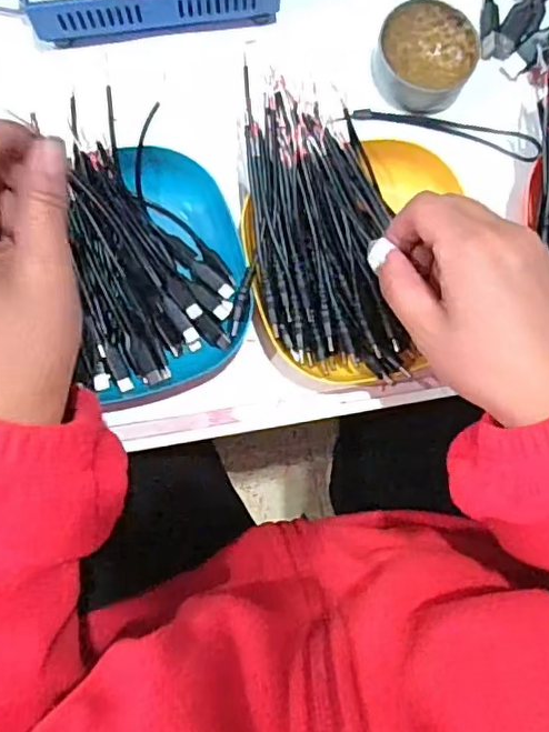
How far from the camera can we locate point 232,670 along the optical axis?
0.267 meters

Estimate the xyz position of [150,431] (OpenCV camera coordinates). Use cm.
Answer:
(-7.2, 3.8, 38.2)

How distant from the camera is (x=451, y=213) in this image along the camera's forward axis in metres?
0.288

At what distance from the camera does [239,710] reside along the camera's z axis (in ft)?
0.800

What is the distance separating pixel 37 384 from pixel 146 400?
108 mm

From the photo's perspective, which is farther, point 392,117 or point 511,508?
point 392,117

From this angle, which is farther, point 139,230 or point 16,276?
point 139,230

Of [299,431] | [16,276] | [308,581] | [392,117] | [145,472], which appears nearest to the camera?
[16,276]

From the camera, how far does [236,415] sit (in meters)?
0.393

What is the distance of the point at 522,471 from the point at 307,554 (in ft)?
0.484

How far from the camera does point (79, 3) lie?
0.382 meters

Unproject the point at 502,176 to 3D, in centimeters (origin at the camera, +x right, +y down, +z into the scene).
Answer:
(15.2, -12.6, 41.8)

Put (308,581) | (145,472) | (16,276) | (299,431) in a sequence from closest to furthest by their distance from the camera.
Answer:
1. (16,276)
2. (308,581)
3. (145,472)
4. (299,431)

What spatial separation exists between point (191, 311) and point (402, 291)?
0.421ft

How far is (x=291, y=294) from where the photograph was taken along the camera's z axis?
370mm

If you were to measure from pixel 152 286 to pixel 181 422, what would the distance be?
0.271ft

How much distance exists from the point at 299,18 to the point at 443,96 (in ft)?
0.354

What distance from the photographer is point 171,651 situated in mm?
279

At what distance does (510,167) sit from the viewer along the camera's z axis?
416 mm

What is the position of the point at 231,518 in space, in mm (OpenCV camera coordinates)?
(-33, 121, 516)

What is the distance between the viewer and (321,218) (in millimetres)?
370

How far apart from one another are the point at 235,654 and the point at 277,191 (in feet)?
0.799

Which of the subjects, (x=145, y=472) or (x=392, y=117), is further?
(x=145, y=472)
